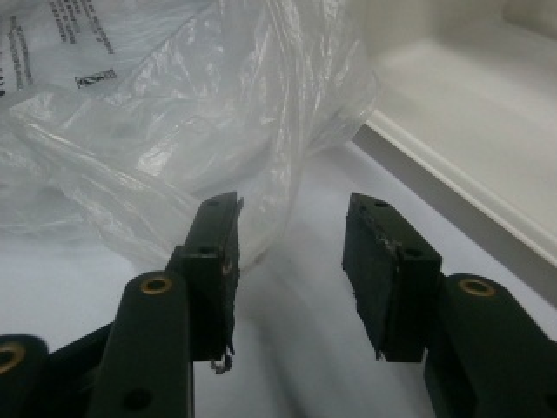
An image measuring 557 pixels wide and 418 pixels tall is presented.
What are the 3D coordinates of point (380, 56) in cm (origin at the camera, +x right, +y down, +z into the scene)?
(6.0, -9.1, 22.9)

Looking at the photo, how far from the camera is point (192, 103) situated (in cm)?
15.4

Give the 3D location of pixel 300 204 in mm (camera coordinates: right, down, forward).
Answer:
(9, -2, 159)

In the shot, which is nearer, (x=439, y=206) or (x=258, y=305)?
(x=258, y=305)

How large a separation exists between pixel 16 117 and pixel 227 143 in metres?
0.072

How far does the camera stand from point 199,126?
0.482 feet

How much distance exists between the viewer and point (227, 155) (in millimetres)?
141

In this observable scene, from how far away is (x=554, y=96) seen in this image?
20.8 cm

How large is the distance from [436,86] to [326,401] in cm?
17.7

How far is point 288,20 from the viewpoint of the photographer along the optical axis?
0.431ft

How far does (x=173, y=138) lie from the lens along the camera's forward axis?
14.4 centimetres

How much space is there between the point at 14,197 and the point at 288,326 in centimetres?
10.5

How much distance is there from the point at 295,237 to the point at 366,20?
0.135m

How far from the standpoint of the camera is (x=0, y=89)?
0.208 m

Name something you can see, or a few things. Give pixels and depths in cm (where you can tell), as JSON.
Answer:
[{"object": "clear plastic bag", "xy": [105, 131]}, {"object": "tray", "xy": [514, 112], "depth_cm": 19.9}]

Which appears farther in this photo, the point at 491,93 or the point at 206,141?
the point at 491,93

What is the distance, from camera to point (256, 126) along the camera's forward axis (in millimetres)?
140

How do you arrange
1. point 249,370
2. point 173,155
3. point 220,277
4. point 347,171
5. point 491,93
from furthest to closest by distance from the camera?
point 491,93 → point 347,171 → point 173,155 → point 249,370 → point 220,277
